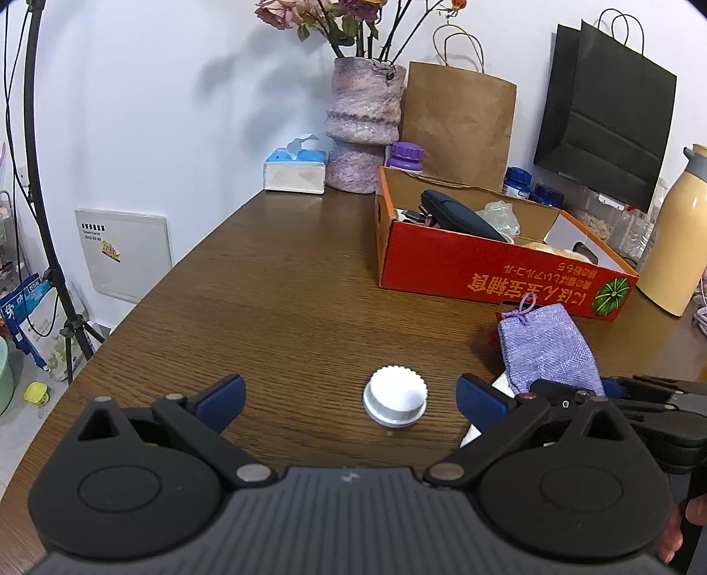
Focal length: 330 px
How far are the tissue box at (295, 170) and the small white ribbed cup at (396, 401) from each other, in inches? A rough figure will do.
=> Roughly 17 inches
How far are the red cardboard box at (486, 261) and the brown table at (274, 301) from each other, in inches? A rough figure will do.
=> Roughly 8 inches
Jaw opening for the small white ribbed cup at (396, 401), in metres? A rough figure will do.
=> Roughly 0.04 metres
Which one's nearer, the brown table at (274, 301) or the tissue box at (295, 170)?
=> The brown table
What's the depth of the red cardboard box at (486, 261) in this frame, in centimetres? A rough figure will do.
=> Roughly 29 centimetres
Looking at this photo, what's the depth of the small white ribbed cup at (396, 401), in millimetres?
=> Roughly 189 millimetres
